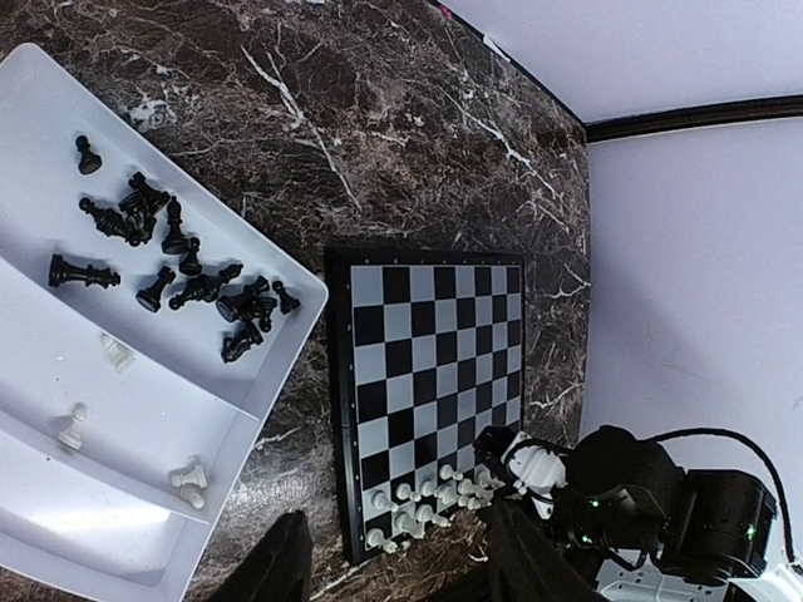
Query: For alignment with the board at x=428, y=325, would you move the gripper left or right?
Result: right
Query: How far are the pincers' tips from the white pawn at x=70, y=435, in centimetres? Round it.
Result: 22
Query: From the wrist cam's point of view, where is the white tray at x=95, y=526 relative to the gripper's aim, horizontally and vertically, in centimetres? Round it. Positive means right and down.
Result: -20, 13
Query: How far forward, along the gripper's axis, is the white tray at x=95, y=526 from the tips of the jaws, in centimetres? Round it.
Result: 7
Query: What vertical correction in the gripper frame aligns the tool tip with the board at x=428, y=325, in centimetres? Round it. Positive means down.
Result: 9
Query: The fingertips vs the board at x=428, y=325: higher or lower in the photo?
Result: lower
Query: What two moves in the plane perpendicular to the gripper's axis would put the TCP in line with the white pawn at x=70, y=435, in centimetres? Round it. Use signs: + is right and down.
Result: -19, 7
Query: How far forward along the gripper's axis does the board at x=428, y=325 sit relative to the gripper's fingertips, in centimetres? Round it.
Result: 29
